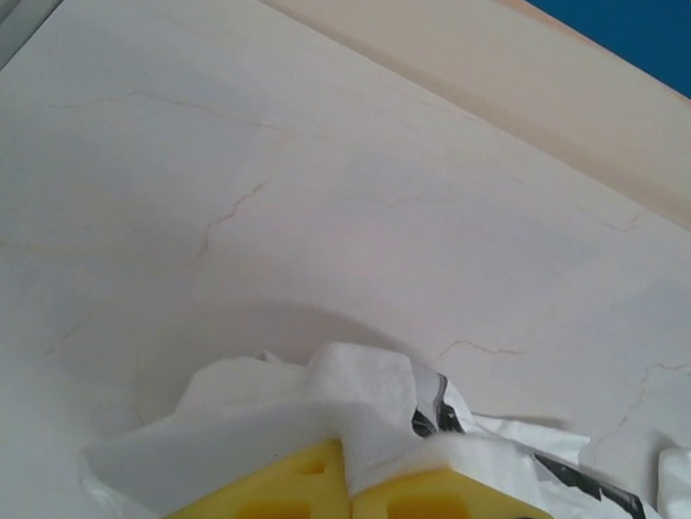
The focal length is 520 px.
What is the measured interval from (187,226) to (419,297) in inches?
7.73

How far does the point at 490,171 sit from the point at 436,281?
0.563 ft

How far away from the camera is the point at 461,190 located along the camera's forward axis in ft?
1.710

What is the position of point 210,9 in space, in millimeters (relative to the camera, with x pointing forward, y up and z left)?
(491, 236, 127)

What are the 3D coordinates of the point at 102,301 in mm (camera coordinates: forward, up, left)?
(327, -27, 155)

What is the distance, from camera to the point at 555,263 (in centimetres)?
53.0

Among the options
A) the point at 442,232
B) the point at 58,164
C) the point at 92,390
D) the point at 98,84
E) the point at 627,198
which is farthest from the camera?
the point at 627,198

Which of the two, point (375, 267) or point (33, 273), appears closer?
point (33, 273)

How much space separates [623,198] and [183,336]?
0.564m

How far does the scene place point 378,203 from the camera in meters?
0.465

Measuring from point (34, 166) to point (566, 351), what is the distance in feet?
1.519

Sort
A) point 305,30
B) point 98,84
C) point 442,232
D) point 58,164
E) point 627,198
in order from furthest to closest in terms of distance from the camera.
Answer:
point 627,198 > point 305,30 > point 442,232 > point 98,84 > point 58,164

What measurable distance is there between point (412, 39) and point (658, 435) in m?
0.460

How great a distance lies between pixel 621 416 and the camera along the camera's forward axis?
0.467 m

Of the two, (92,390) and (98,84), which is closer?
(92,390)

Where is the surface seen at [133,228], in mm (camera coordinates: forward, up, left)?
(359, 22, 148)

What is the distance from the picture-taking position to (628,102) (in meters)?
0.560

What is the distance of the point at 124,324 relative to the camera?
1.067 feet

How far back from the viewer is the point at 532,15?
0.500 m

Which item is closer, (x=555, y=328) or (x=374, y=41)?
(x=555, y=328)

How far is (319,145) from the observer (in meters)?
0.468

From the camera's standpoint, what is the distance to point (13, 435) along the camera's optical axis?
0.897 ft

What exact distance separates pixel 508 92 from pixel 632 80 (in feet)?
0.409
